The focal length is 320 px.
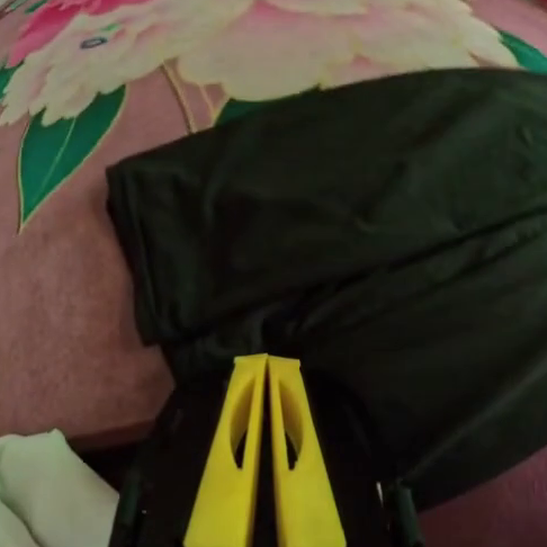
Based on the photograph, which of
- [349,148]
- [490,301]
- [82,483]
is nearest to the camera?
[82,483]

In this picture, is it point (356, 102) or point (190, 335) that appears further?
point (356, 102)

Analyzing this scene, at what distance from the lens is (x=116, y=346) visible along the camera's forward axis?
21.2 cm

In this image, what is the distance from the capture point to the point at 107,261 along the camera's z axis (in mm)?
239

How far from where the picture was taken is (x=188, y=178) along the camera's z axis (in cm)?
24.4

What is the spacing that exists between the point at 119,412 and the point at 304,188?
8.14 inches

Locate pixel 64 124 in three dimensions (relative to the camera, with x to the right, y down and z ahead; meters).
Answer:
(-0.248, -0.200, 0.331)

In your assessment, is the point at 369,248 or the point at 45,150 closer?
the point at 369,248

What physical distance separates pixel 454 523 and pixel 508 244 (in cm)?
20.2

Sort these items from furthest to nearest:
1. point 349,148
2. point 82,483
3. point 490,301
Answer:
point 349,148, point 490,301, point 82,483

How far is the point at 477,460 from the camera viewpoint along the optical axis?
0.500 ft

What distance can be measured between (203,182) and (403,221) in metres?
0.15

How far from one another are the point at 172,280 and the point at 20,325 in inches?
6.36

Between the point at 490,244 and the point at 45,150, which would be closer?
the point at 490,244

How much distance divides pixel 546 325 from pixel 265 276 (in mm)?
205

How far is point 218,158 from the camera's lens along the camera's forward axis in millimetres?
249

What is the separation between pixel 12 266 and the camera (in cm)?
25.7

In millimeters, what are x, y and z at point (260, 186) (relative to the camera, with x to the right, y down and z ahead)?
(-9, -64, 234)

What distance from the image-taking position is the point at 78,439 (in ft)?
0.61

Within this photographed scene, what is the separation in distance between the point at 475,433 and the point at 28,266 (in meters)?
0.39

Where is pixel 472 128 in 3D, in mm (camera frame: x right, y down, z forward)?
(171, -139, 244)

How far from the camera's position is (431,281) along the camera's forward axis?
0.20 meters

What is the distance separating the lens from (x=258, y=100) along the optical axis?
0.29 metres
